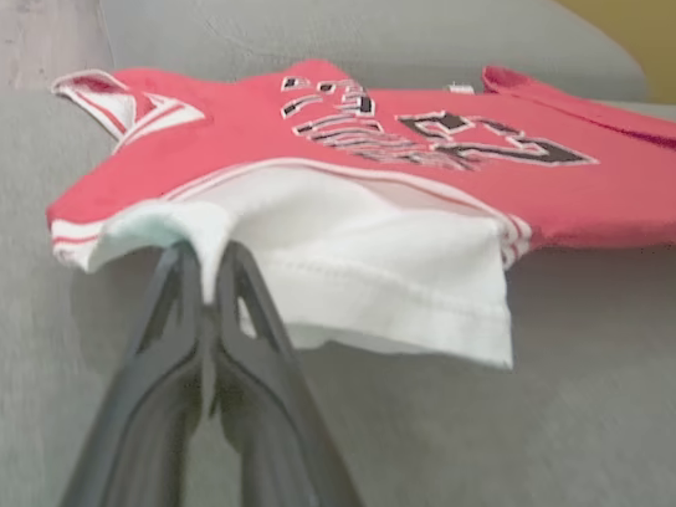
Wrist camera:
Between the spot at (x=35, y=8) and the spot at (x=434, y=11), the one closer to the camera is the spot at (x=434, y=11).
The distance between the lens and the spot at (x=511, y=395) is 9 inches.
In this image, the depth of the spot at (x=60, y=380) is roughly 7 inches.
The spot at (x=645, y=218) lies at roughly 10 inches from the camera.
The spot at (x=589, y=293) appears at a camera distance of 11 inches.
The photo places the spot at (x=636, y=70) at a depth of 30 inches.
